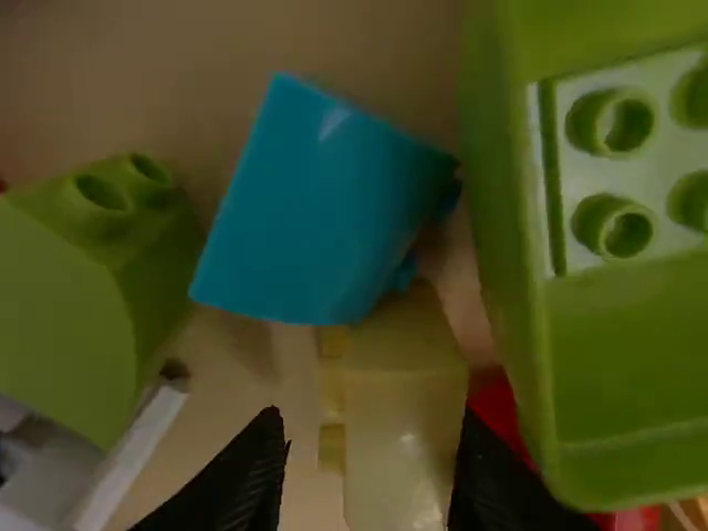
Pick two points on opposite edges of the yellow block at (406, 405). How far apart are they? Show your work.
Real size ~ 2.2 cm
Edges: (328, 408), (463, 404)
Apparent size = sqrt((463 - 328)**2 + (408 - 404)**2) = 135 px
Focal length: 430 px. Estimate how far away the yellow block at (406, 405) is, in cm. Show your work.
Distance = focal length * real size / apparent size = 430 * 2.2 / 135 = 7.0 cm
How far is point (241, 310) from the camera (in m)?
0.06
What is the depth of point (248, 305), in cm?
6.3
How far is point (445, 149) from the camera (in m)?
0.08
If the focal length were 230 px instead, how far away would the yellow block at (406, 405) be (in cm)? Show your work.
Distance = focal length * real size / apparent size = 230 * 2.2 / 135 = 3.7 cm
